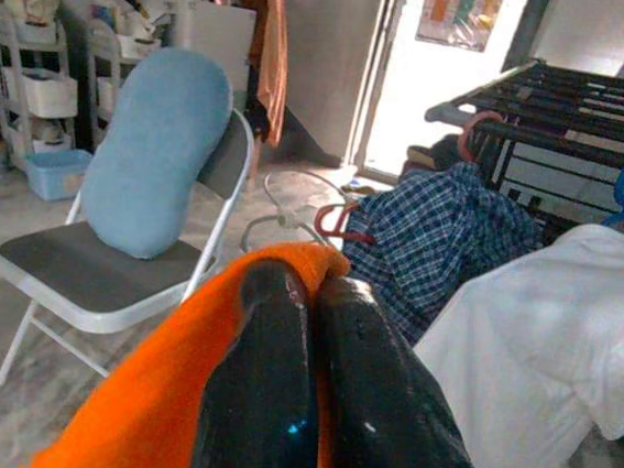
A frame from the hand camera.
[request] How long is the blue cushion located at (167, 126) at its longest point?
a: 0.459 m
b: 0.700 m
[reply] a
